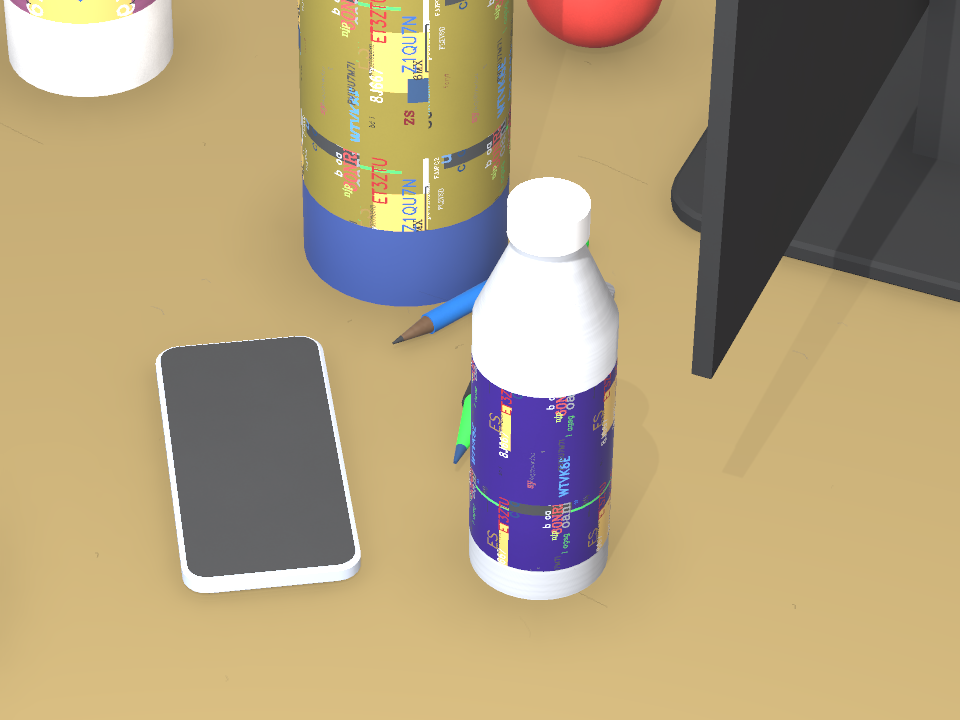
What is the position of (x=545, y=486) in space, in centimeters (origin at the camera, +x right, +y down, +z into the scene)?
(2.4, 4.7, 130.7)

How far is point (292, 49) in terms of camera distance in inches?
63.96

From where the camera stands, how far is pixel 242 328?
1.468 meters

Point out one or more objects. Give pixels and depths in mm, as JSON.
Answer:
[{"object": "bottle", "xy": [543, 402], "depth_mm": 1280}]

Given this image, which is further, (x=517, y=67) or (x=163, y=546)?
(x=517, y=67)

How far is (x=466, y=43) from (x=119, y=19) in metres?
0.231

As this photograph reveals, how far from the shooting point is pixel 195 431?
1.405 metres

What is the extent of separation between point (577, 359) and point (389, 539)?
0.140 metres

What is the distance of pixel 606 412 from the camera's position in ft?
4.267

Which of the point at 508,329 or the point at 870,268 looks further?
the point at 870,268

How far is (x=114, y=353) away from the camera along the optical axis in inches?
57.26

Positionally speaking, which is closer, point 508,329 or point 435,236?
point 508,329

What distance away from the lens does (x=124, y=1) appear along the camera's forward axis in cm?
156.7

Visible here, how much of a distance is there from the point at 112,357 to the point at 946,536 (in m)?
0.351

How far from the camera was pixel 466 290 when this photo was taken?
1486mm

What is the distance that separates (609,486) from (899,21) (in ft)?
0.855

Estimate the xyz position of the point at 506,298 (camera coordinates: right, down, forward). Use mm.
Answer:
(10, -22, 1268)

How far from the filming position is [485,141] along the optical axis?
1444 millimetres
